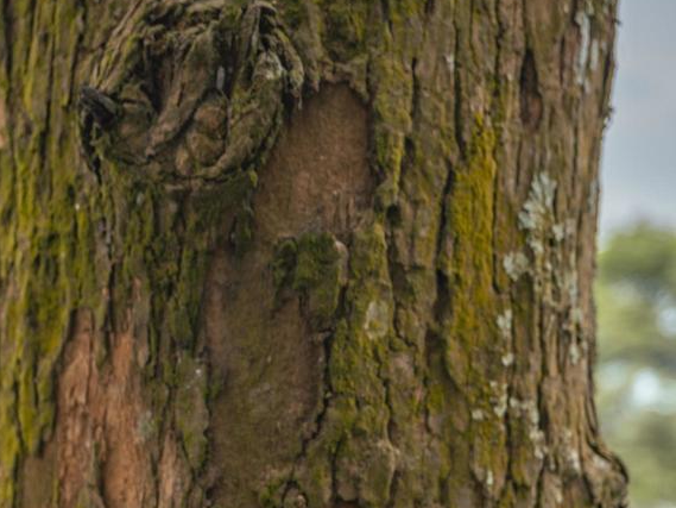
From the image, the width of the knot on trunk at pixel 195,94 is estimated at 5 inches.
In camera coordinates, the knot on trunk at pixel 195,94 has a depth of 38 inches.
